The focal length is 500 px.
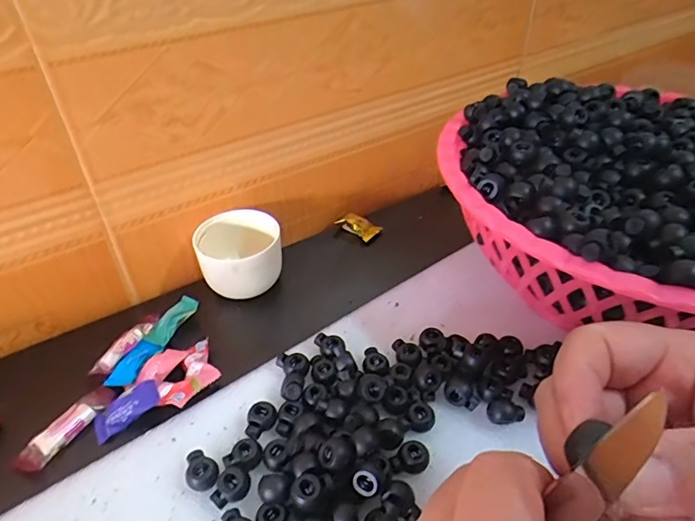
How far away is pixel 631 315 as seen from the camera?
0.283m

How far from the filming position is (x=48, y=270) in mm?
368

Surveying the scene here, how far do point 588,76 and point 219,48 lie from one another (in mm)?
532

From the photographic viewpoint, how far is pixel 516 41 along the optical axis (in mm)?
545

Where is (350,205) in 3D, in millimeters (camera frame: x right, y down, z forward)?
(3, -56, 515)

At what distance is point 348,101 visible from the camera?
45.2cm

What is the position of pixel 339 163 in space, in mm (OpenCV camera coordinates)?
(-7, -93, 480)

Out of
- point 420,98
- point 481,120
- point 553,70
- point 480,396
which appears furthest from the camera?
point 553,70

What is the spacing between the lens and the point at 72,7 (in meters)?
0.295

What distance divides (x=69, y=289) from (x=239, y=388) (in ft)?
0.525

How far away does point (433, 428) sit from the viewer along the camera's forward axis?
1.017 ft

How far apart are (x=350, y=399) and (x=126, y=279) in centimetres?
21.5

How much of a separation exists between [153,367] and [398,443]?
17.5cm

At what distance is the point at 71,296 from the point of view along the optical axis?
0.388m

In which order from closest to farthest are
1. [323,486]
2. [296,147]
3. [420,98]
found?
[323,486], [296,147], [420,98]

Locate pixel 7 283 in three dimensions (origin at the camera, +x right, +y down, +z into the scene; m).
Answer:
(-0.240, 0.016, 0.355)

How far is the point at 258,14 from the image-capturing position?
0.365 m

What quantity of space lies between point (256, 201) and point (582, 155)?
0.848ft

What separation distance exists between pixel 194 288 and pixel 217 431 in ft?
0.448

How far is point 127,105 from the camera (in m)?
0.342

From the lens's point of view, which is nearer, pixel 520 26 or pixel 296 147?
pixel 296 147

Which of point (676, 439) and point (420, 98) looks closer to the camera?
point (676, 439)

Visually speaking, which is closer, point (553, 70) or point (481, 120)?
point (481, 120)
